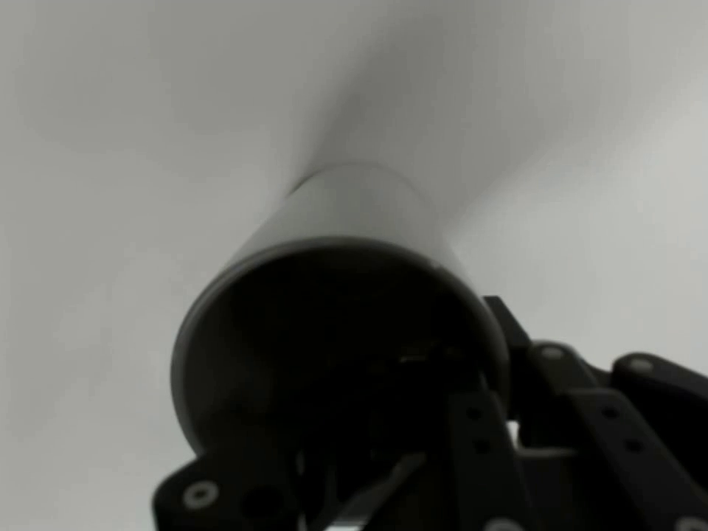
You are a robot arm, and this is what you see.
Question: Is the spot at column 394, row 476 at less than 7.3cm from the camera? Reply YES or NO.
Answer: NO

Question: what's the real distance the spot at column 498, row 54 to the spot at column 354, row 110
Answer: About 6.6cm

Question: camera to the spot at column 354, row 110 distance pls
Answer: About 23.7cm

